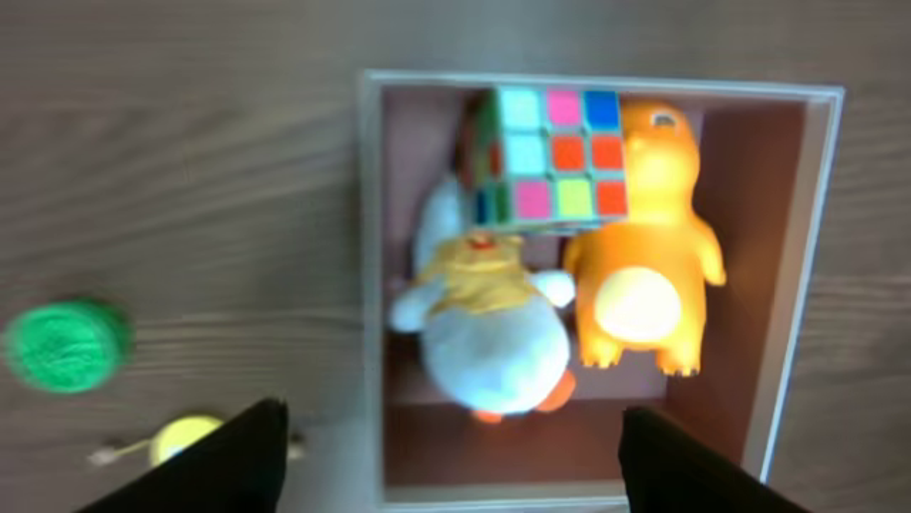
Seen from the wrist camera, if the gripper carried a box over to the green round disc, which way would the gripper move, left or right? left
Would pulling the green round disc toward the colour cube at <543, 141> mean dragging it to the left in the image? no
